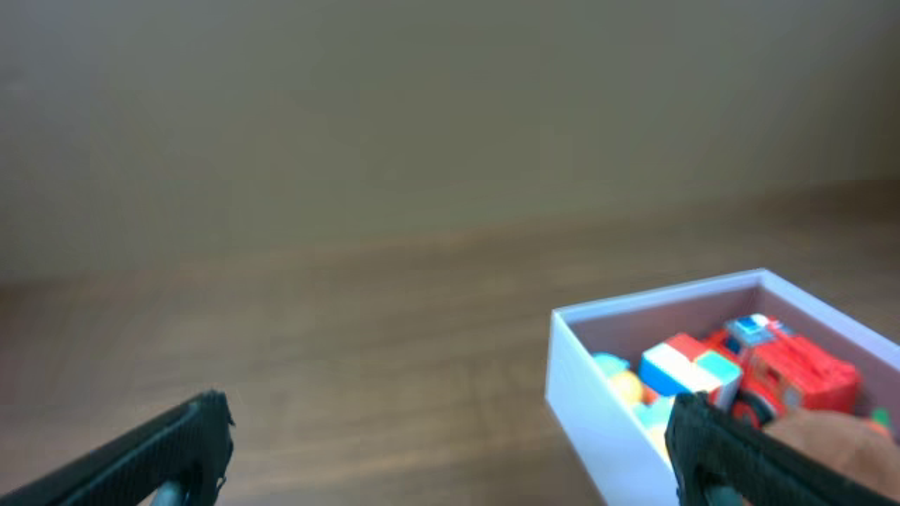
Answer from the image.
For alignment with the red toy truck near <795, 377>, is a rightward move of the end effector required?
yes
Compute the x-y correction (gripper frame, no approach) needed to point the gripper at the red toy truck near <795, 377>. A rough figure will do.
right by 23 cm / down by 13 cm
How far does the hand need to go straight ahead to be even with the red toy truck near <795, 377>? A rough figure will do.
16 cm
